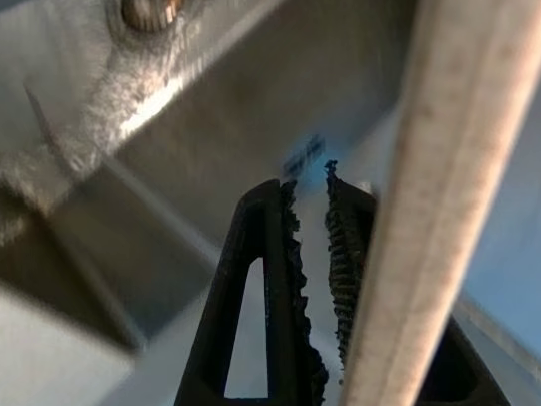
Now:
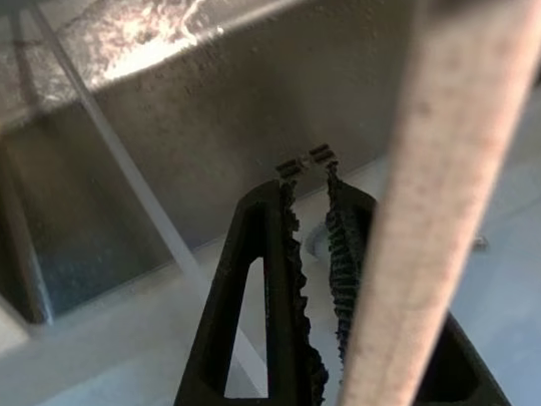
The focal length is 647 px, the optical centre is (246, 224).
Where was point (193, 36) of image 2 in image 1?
[180, 79]
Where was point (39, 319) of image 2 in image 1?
[137, 348]
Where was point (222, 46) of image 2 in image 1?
[206, 78]
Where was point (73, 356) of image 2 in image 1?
[170, 367]
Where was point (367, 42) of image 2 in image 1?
[324, 40]
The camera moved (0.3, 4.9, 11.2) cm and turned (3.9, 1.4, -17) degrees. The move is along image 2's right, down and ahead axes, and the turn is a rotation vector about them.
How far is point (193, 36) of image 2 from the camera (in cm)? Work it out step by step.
Match in image 1: (180, 79)
Lens distortion: small
Without the rotation = (180, 79) rotated by (-3.9, -1.4, 17) degrees = (204, 109)
Disparity in y = 109 - 36 = 73 px
Pixels from centre = 109 - 224 = -115 px
Depth = (focal length · move down - pixels from centre · move ahead) / disparity = (647 · 4.9 - (-115) · 11.2) / 73 = (3170.3 - (-1288)) / 73 = 4458.3 / 73 = 61.1 cm
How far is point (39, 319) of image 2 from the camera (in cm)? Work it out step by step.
Match in image 1: (137, 348)
Lens distortion: small
Without the rotation = (137, 348) rotated by (-3.9, -1.4, 17) degrees = (81, 354)
Disparity in x = 81 - 39 = 42 px
Pixels from centre = 81 - 246 = -165 px
Depth = (focal length · move right - pixels from centre · move ahead) / disparity = (647 · 0.3 - (-165) · 11.2) / 42 = (194.1 - (-1848)) / 42 = 2042.1 / 42 = 48.6 cm
